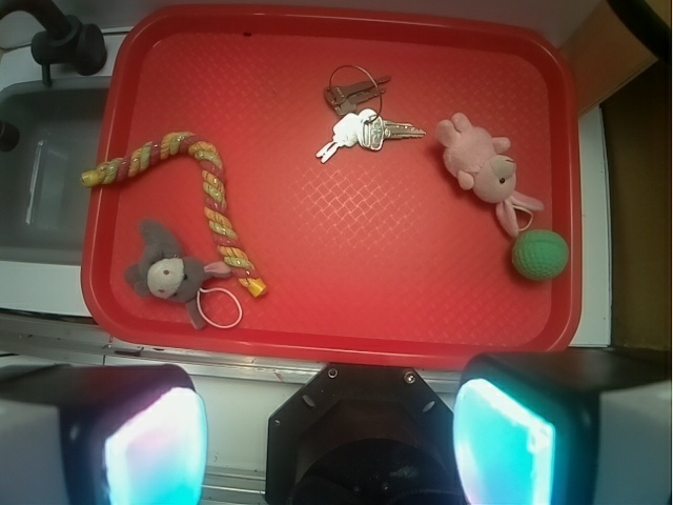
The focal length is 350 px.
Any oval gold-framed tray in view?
nope
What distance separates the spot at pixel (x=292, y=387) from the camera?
11.2 in
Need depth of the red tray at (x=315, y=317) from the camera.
11.2 in
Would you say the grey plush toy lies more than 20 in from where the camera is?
nope
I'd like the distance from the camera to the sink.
12.3 in
